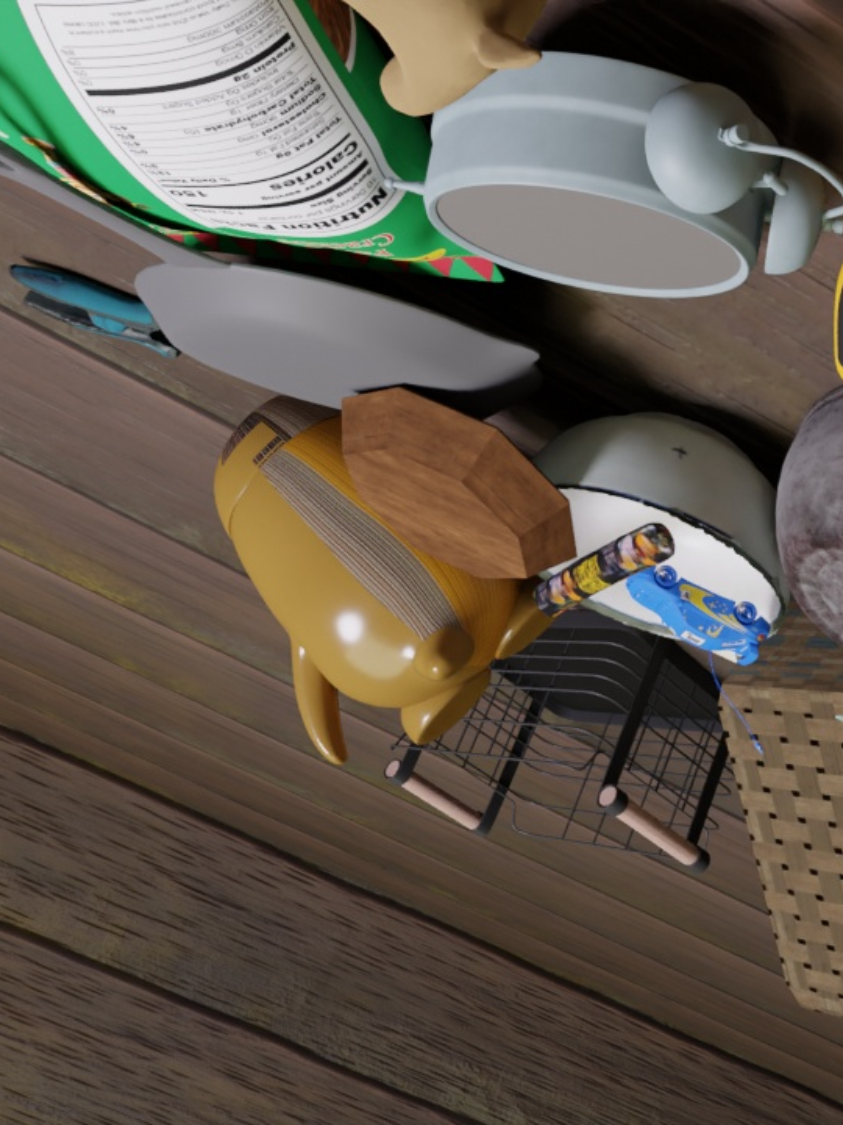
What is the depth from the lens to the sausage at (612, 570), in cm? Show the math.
Edges: (534, 603), (671, 534)
Actual size across the line of sight ≈ 7.5 cm
Apparent size = √((671 − 534)² + (603 − 534)²) = 153 px
Focal length ≈ 1430 px
Distance from the camera = focal length × actual size ÷ apparent size = 1430 × 7.5 ÷ 153 = 70.1 cm
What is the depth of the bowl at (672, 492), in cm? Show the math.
Edges: (551, 482), (770, 482)
Actual size across the line of sight ≈ 11.2 cm
Apparent size = 770 − 551 = 219 px
Distance from the camera = focal length × actual size ÷ apparent size = 1430 × 11.2 ÷ 219 = 73.1 cm
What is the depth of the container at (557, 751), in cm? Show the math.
Edges: (397, 742), (717, 795)
Actual size across the line of sight ≈ 23.7 cm
Apparent size = √((717 − 397)² + (795 − 742)²) = 324 px
Distance from the camera = focal length × actual size ÷ apparent size = 1430 × 23.7 ÷ 324 = 104.6 cm
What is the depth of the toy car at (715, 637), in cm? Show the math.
Edges: (625, 581), (762, 751)
Actual size across the line of sight ≈ 10.6 cm
Apparent size = √((762 − 625)² + (751 − 581)²) = 218 px
Distance from the camera = focal length × actual size ÷ apparent size = 1430 × 10.6 ÷ 218 = 69.5 cm
